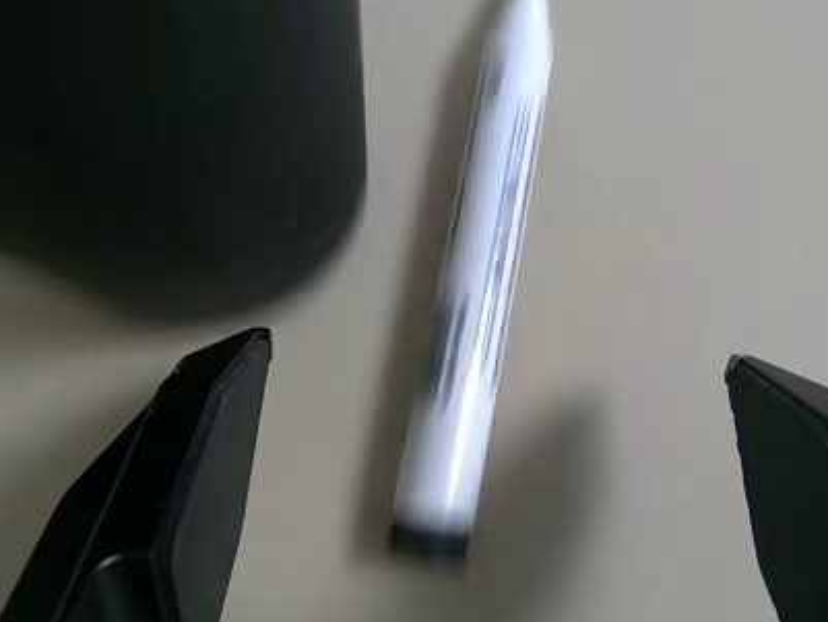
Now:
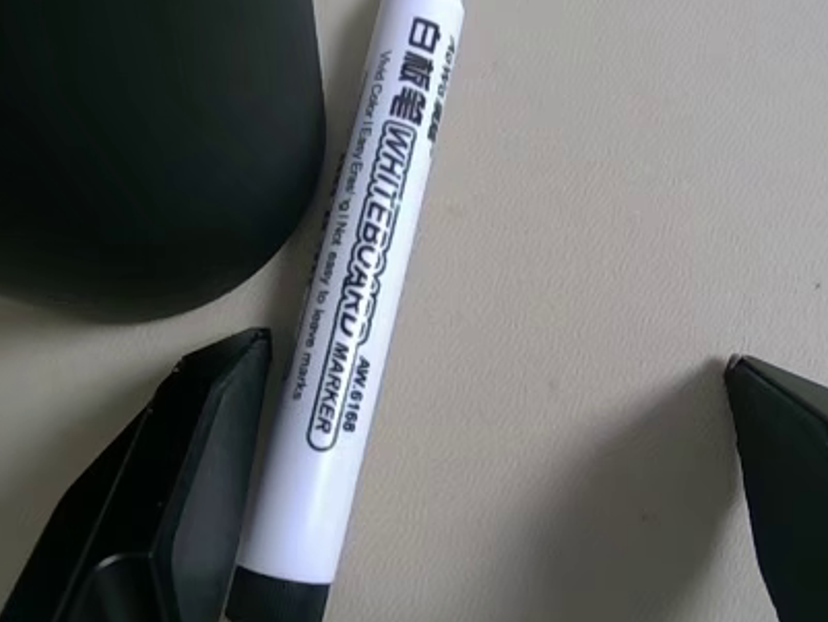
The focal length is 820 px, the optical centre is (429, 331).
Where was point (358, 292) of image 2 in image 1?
moved
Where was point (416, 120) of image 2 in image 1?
moved
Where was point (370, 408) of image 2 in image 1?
moved
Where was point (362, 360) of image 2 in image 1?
moved
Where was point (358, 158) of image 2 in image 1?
moved
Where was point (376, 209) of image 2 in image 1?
moved
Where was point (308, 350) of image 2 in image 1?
moved
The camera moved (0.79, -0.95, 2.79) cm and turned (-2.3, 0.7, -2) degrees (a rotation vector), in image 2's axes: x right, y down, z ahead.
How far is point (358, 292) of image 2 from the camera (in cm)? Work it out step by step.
Match in image 1: it moved, so can't triangulate
Estimated depth ≈ 12.7 cm
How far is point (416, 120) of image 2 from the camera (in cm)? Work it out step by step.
Match in image 1: it moved, so can't triangulate
Estimated depth ≈ 13.3 cm
